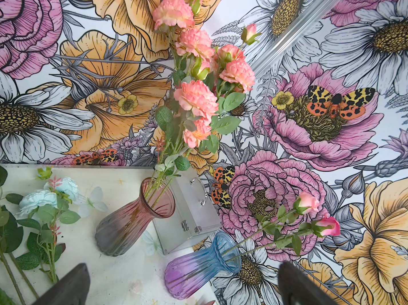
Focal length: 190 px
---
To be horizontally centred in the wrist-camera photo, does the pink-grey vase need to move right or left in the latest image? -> right
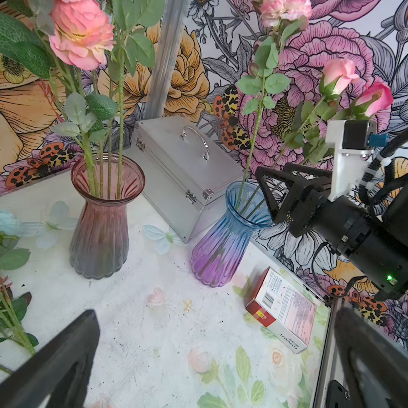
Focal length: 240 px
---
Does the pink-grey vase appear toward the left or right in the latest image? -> left
